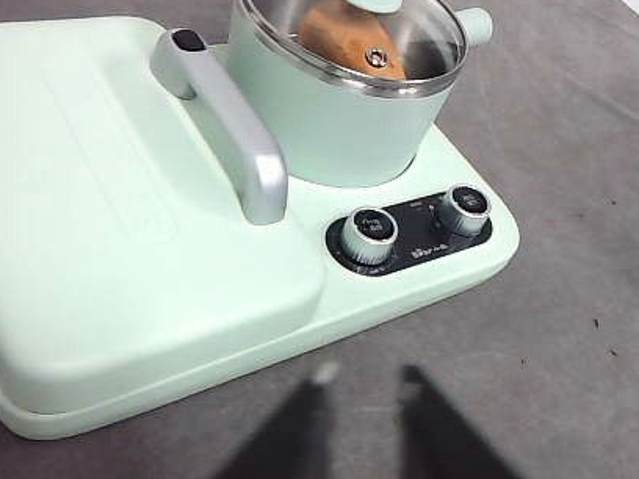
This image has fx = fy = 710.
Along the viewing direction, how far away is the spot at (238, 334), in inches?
About 14.0 inches.
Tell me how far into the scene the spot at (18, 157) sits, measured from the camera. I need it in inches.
About 14.9 inches.
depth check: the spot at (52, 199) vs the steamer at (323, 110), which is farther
The steamer at (323, 110).
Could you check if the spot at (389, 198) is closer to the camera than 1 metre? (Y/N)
Y.
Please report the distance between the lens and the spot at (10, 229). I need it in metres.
About 0.349 metres.
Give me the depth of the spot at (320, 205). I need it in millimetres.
About 464 millimetres.
